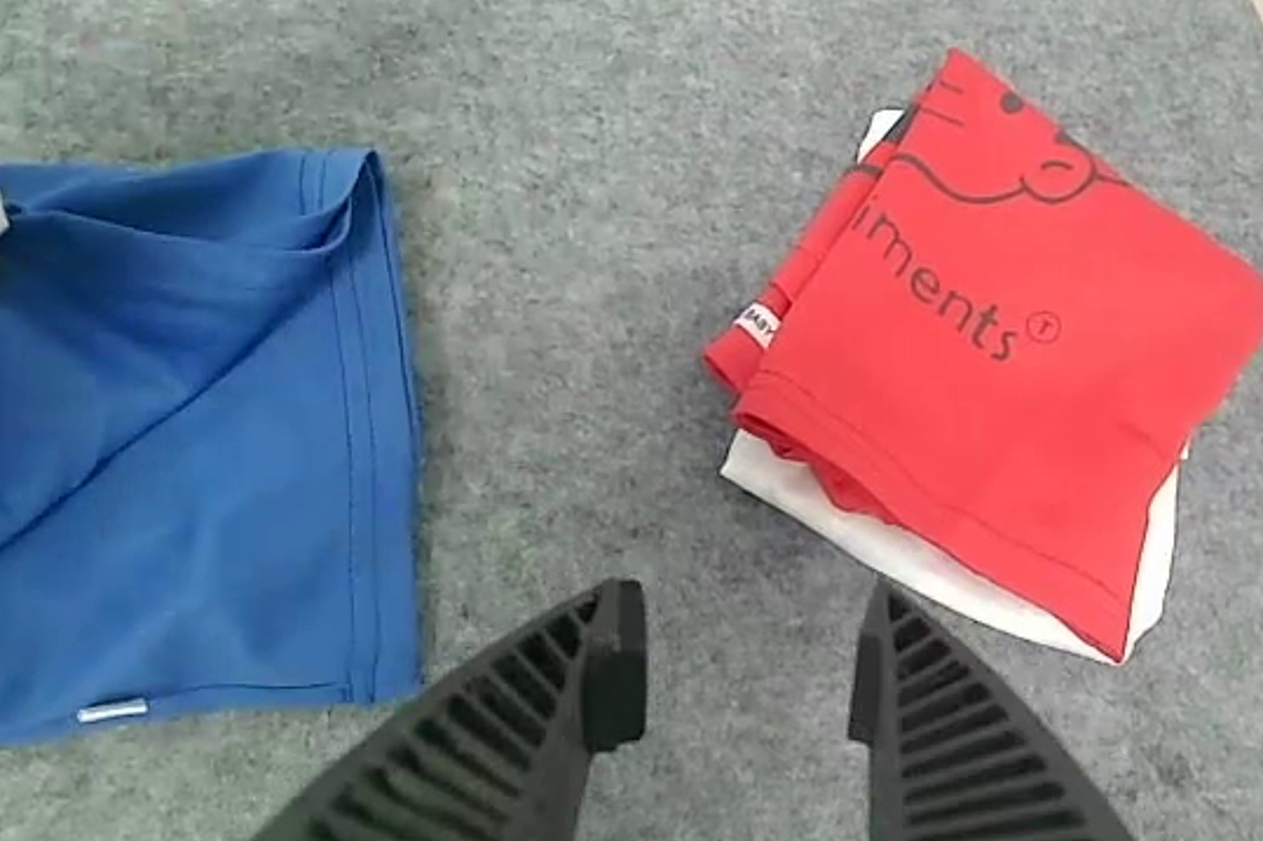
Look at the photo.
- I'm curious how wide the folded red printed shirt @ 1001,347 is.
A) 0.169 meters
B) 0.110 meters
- A
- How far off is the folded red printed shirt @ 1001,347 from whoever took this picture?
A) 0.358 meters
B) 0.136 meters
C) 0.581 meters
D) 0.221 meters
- A
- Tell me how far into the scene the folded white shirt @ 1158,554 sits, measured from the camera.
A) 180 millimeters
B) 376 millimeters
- B
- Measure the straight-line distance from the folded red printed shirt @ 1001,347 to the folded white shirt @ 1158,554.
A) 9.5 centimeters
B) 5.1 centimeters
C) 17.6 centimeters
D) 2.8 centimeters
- A
